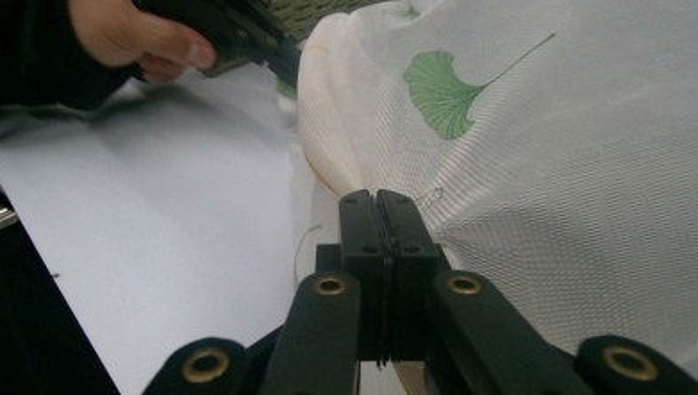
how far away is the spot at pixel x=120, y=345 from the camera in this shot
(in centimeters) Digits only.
18.3
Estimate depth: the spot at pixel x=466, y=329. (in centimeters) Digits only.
6.1
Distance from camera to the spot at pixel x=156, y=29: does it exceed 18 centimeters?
yes
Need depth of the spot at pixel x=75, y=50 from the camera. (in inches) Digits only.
9.8
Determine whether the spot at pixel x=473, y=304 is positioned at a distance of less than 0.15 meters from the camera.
yes
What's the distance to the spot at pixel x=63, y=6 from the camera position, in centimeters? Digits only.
23.6
